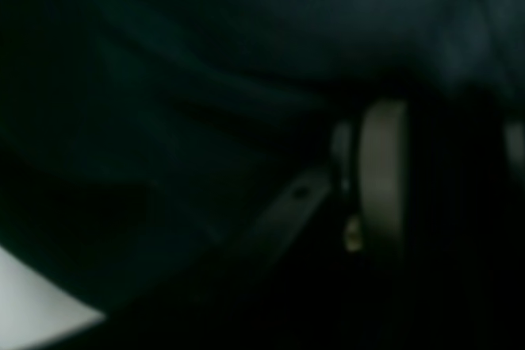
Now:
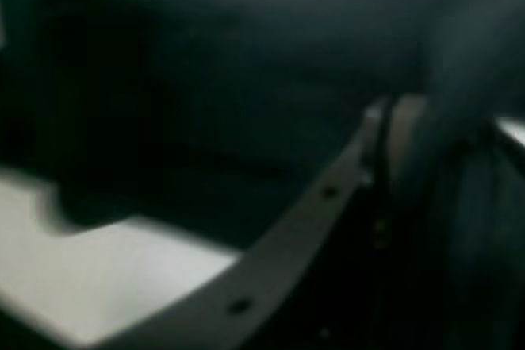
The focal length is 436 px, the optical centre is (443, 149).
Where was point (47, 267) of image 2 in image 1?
out of view
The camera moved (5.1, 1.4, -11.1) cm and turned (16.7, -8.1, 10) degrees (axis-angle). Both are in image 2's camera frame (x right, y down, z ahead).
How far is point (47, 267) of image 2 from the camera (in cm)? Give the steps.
In image 1: out of view, so can't triangulate
Estimated depth ~ 32.2 cm
